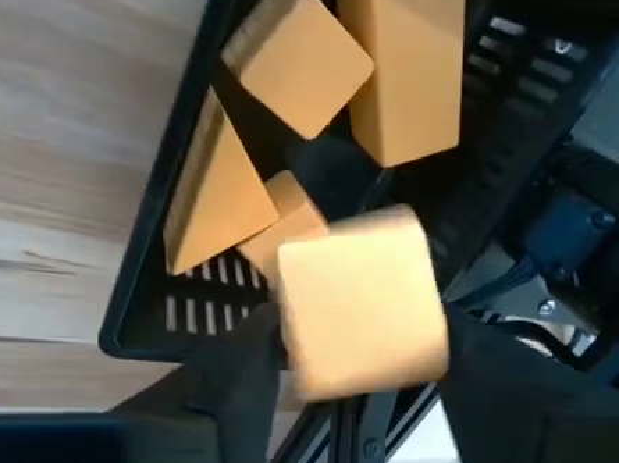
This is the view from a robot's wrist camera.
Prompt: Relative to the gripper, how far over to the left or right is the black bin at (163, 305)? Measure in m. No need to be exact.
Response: left: 0.06 m

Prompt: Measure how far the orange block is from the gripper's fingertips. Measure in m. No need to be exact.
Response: 0.02 m

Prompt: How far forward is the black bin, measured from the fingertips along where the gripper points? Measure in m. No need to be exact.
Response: 0.03 m

